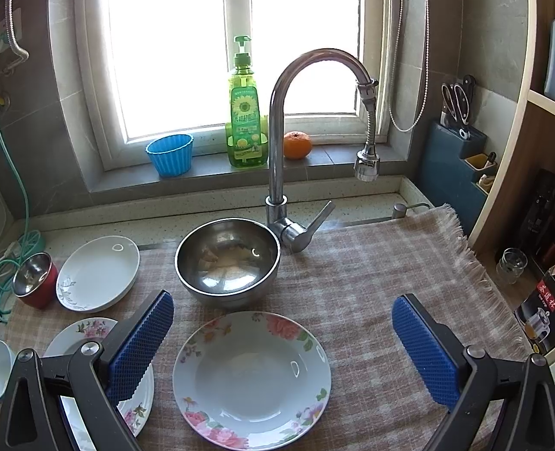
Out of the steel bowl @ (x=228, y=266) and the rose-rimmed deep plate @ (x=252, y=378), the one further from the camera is the steel bowl.
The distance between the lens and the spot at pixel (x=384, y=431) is 8.9 inches.
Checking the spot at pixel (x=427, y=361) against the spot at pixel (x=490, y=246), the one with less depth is the spot at pixel (x=427, y=361).
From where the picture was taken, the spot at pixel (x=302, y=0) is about 18.8 inches away.
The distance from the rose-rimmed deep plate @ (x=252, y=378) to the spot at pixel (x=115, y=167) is 24.8 inches.
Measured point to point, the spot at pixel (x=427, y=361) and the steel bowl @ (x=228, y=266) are 12.9 inches apart.
